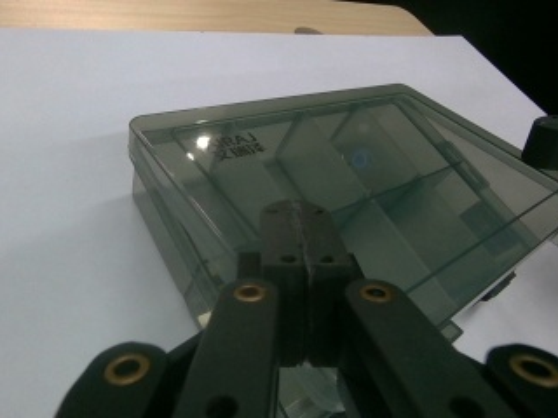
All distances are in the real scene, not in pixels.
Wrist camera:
* **dist the spot at (473, 164) to the spot at (537, 216):** 4.9 cm.
* **box pixel:** (339, 175)
* **deeper object, the spot at (438, 173) vs the spot at (157, 143):** The spot at (438, 173).
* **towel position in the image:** No towel visible.
